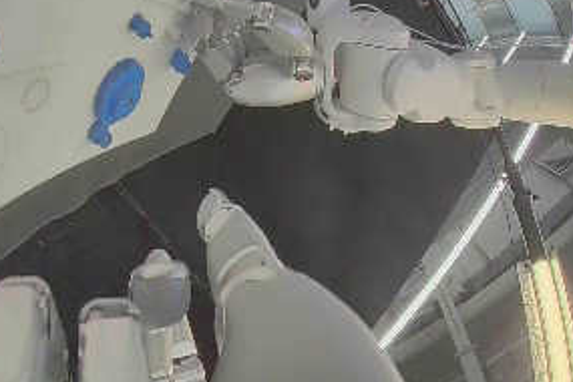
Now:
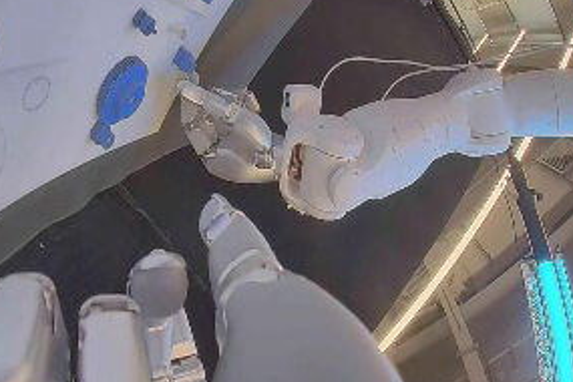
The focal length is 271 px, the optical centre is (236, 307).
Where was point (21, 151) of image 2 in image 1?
[22, 150]
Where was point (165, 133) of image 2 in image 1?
[162, 133]
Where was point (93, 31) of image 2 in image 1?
[91, 35]
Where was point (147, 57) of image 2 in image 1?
[144, 59]
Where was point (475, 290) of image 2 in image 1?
[473, 291]
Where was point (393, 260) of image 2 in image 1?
[390, 260]
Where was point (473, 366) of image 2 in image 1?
[471, 367]
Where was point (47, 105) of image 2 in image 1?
[47, 106]
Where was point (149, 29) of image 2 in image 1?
[145, 32]
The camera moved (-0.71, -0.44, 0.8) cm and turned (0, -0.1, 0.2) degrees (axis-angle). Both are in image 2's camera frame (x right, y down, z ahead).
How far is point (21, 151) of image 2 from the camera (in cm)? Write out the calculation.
In image 1: (22, 150)
Lens distortion: too large to triangulate
Depth ≈ 15.9 cm
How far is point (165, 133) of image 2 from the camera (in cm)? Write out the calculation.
In image 1: (162, 133)
Lens distortion: too large to triangulate
Depth ≈ 43.8 cm
